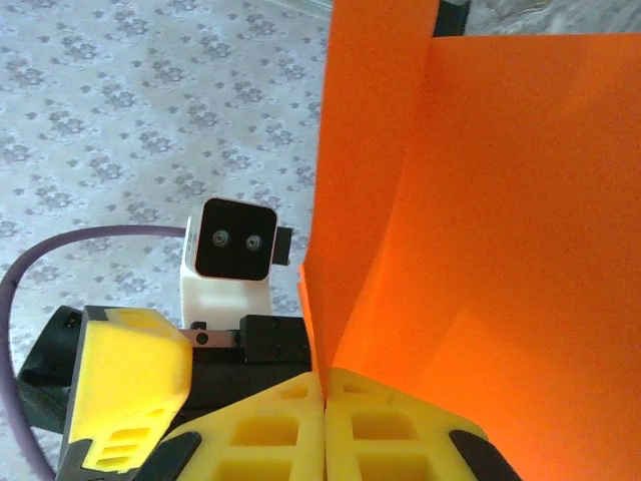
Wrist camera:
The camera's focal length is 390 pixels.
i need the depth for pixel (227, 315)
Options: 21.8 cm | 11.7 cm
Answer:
21.8 cm
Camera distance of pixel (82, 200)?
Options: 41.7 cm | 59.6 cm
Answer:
59.6 cm
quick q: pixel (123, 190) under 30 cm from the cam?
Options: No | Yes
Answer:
No
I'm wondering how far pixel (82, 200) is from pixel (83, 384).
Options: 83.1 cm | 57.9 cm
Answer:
57.9 cm
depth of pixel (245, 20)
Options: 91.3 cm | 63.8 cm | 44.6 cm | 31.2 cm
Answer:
63.8 cm
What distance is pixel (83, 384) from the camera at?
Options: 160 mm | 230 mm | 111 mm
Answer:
111 mm
